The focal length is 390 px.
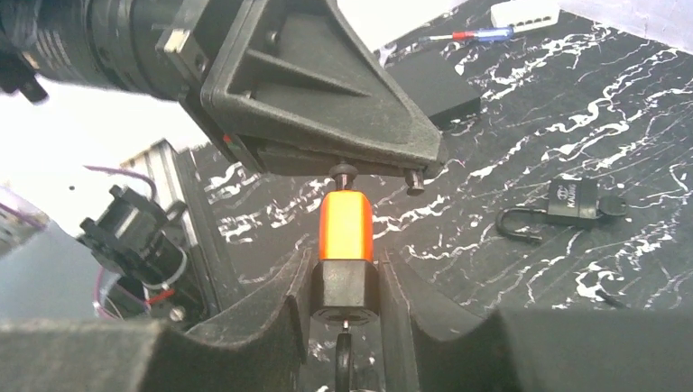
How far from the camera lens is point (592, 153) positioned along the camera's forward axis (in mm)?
485

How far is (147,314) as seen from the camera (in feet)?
1.681

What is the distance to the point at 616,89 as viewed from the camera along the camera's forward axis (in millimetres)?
542

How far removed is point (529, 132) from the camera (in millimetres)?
535

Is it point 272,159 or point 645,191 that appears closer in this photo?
point 272,159

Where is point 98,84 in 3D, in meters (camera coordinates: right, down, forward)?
(-0.120, -0.054, 0.190)

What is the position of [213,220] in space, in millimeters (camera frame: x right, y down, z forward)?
(-199, 37, 589)

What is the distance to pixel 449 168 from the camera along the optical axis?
53.1 cm

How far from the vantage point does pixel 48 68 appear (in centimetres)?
19.2

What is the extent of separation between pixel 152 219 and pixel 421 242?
0.316 m

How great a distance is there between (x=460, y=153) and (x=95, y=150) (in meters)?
0.645

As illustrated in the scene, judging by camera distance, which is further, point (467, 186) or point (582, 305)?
point (467, 186)

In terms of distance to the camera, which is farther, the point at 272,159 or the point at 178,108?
the point at 178,108

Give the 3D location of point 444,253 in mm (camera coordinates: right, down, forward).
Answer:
(114, 67, 450)

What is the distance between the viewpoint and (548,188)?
468mm

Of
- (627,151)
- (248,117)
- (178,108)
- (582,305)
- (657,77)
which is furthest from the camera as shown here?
(178,108)

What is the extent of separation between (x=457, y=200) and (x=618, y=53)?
36.5 cm

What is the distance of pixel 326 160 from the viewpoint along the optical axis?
0.155 meters

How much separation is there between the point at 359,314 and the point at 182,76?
0.101 m

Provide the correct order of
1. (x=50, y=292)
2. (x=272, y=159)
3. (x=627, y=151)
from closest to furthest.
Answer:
(x=272, y=159) → (x=627, y=151) → (x=50, y=292)

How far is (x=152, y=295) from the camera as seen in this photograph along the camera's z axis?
0.513 metres

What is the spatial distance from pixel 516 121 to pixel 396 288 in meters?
0.526

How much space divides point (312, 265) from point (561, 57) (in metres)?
0.650
